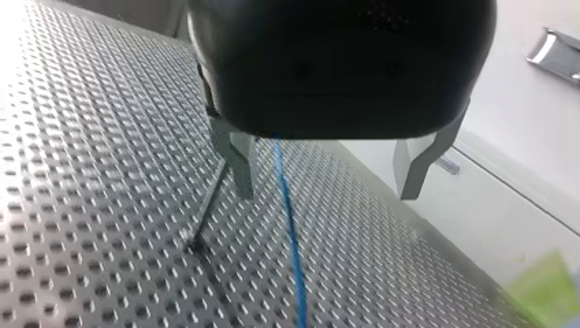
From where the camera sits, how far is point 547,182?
103.8cm

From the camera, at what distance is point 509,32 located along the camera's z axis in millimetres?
1218

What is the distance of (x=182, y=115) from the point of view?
54.8cm

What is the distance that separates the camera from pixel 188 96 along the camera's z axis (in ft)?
2.012

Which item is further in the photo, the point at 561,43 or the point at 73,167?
the point at 561,43

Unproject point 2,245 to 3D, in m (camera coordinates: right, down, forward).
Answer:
(-0.182, 0.043, 0.258)

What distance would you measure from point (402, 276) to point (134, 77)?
44.1cm

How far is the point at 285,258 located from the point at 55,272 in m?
0.184

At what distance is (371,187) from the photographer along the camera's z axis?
63.8 cm

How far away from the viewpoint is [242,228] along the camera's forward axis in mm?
390

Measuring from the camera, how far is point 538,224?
3.023 ft

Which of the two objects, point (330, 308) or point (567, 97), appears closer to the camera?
point (330, 308)

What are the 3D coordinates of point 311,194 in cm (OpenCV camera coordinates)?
(2.1, 2.2, 52.2)

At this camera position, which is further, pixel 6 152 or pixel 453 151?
pixel 453 151

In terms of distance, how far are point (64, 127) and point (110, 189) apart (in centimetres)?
9.4

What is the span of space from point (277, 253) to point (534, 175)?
3.083 feet

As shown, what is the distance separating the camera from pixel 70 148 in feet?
1.236
